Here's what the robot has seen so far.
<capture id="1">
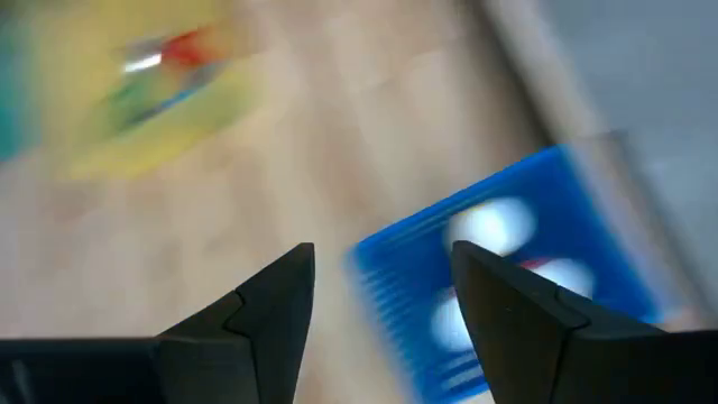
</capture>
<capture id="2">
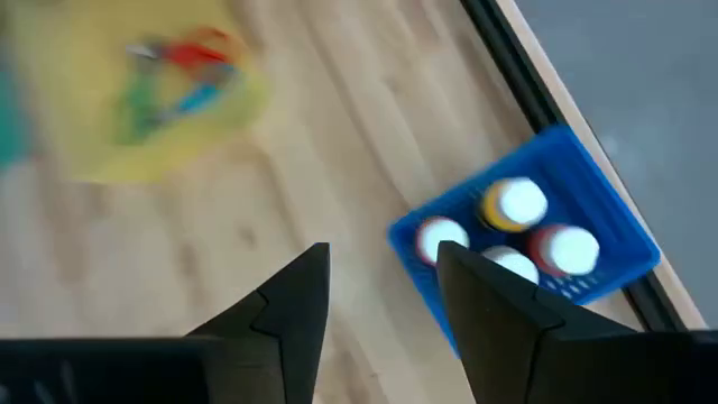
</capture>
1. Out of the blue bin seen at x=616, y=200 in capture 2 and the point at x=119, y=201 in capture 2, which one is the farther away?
the point at x=119, y=201 in capture 2
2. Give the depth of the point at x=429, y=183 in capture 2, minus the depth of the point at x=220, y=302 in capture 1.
26.2 centimetres
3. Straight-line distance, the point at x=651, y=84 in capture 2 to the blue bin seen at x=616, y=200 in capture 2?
around 111.7 centimetres
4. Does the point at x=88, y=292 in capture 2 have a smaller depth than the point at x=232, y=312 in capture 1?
no
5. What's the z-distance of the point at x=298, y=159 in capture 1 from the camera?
around 32.9 centimetres
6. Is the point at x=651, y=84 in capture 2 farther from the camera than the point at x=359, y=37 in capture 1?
yes
